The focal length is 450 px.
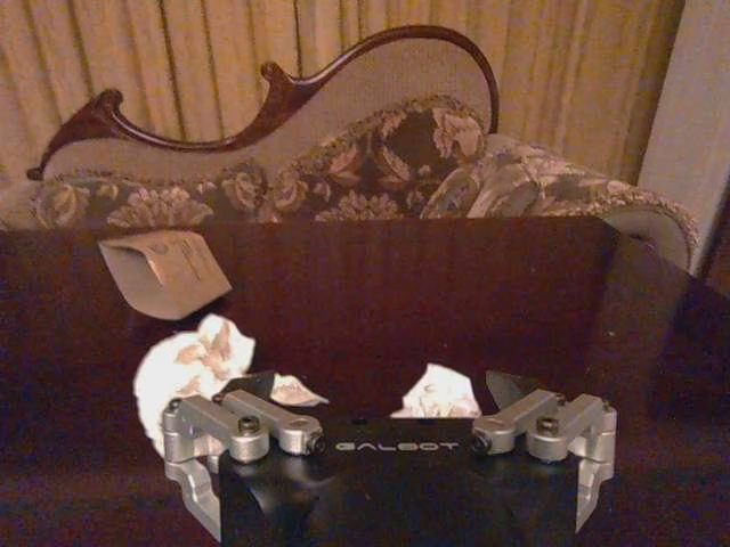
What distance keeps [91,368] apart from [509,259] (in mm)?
368

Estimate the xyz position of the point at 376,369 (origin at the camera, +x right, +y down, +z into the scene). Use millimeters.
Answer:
(11, 61, 292)

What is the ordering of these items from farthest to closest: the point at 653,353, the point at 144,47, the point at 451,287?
1. the point at 144,47
2. the point at 451,287
3. the point at 653,353

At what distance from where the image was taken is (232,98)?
6.739 ft

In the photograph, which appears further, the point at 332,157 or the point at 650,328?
the point at 332,157

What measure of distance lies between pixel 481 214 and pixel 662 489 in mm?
787

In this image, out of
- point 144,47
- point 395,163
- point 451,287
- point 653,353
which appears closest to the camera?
point 653,353

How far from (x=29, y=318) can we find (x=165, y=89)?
1.97 m

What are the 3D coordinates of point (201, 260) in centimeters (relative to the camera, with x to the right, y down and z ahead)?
(-13.0, -1.3, 36.3)

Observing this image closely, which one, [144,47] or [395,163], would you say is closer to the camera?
[395,163]

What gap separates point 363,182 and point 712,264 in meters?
1.26

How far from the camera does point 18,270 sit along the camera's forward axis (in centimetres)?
42.5

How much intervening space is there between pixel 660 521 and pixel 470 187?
0.98 metres

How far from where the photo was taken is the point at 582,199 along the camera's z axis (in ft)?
3.09

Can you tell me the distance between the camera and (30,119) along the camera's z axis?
6.635ft

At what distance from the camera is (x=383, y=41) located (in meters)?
1.52

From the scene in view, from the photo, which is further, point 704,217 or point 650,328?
point 704,217

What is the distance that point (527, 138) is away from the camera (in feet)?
7.47

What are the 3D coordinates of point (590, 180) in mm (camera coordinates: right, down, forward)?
(524, -220, 1015)

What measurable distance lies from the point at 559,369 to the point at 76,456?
0.29 m

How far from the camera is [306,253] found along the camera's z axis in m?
0.45

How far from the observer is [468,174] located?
1.16 metres

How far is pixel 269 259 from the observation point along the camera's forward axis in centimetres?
44.2
